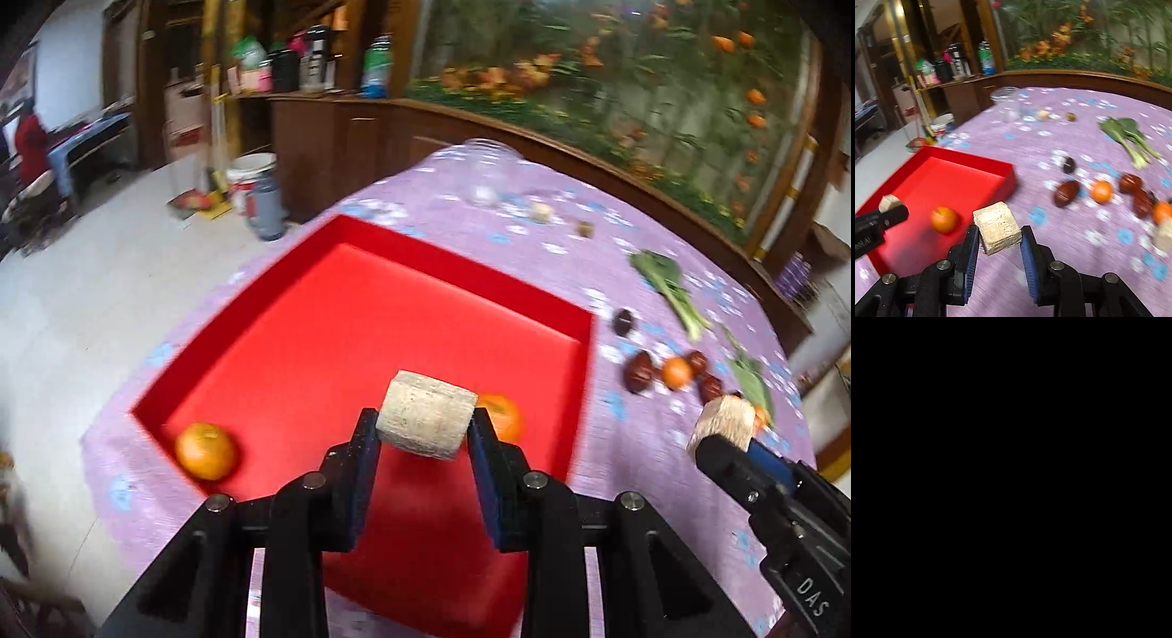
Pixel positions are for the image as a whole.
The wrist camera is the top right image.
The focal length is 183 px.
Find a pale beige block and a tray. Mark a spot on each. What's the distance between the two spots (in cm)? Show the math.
Pale beige block: pixel (999, 229), depth ≈ 10.6 cm
Tray: pixel (1009, 171), depth ≈ 25.3 cm
Gap in the image plane ≈ 4.6 cm
Depth gap = 25.3 - 10.6 = 14.7 cm
Total distance = √(gap in the image plane² + depth gap²) = √(4.6² + 14.7²) = 15.4 cm
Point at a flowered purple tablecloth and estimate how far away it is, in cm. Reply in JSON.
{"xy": [1129, 275], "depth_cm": 14.6}
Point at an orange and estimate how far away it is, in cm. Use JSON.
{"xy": [944, 220], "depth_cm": 22.6}
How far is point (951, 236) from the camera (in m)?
0.235
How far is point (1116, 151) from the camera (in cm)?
30.3
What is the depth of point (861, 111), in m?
2.806
